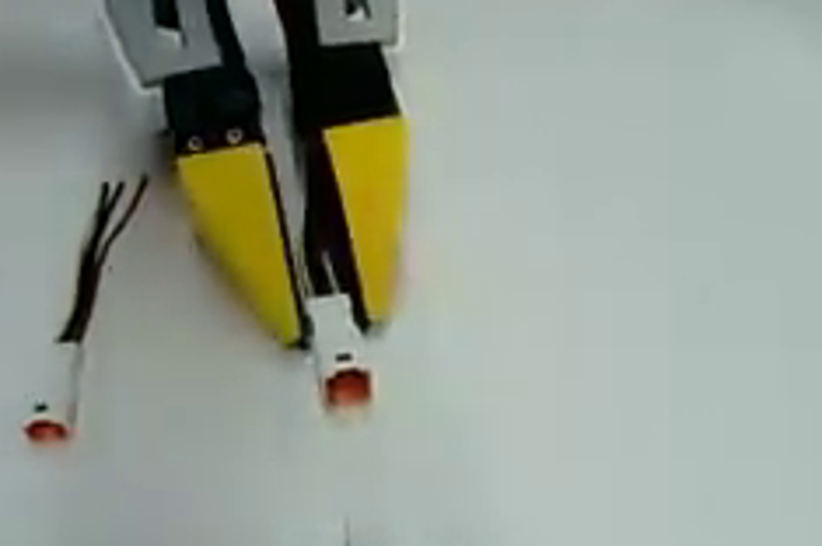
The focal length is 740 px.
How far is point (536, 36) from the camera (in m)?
0.310
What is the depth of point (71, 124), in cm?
26.5
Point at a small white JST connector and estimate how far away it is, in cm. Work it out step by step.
Pixel: (337, 344)
Opposite edges: (325, 295), (351, 408)
Size in the image = √((351 − 325)² + (408 − 295)²) = 116 px
Physical size ≈ 2.7 cm
Distance = focal length × physical size ÷ size in the image = 740 × 2.7 ÷ 116 = 17.2 cm
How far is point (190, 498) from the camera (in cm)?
14.1
